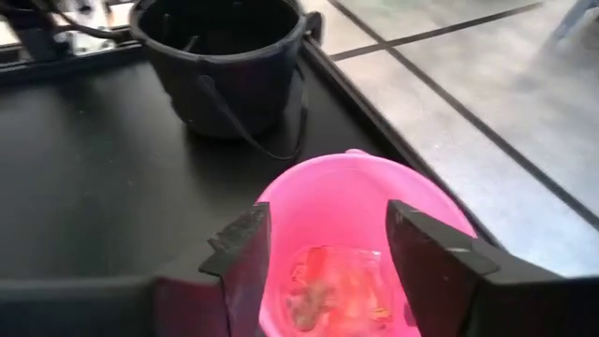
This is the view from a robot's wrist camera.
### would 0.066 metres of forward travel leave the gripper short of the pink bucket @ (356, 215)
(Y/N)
Y

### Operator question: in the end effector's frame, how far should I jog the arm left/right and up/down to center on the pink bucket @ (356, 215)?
Right 39 millimetres / down 77 millimetres

